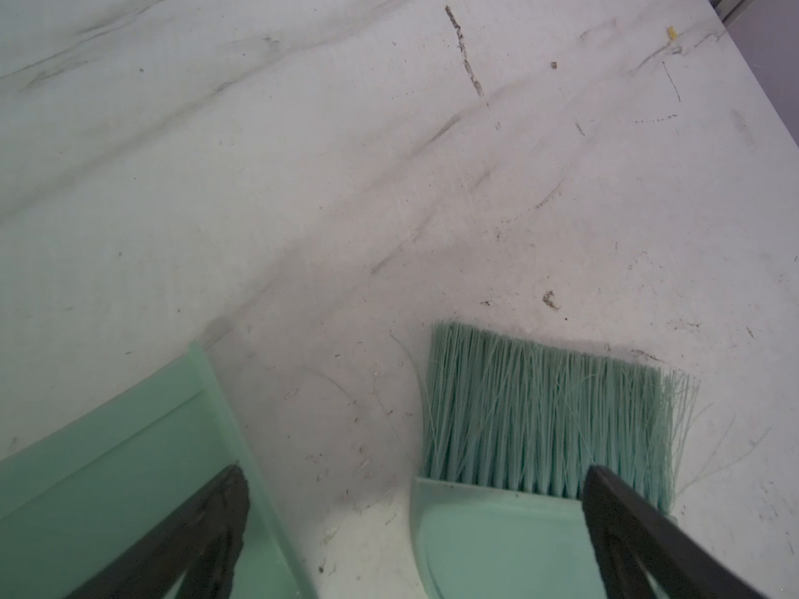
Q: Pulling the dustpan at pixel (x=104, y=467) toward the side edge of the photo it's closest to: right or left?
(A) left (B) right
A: (A) left
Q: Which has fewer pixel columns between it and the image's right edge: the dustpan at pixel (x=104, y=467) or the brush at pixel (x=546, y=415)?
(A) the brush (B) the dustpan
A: (A) the brush
